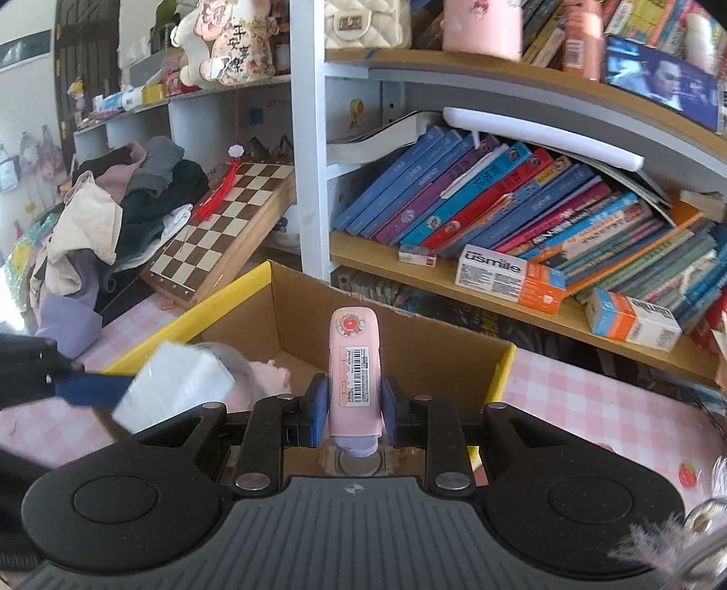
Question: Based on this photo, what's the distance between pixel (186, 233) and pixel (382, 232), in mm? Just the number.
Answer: 305

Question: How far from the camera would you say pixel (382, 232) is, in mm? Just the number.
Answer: 515

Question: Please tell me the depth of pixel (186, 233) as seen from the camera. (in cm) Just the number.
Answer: 47.5

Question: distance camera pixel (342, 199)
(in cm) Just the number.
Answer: 51.3

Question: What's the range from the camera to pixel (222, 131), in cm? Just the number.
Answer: 71.8

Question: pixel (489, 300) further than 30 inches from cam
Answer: No

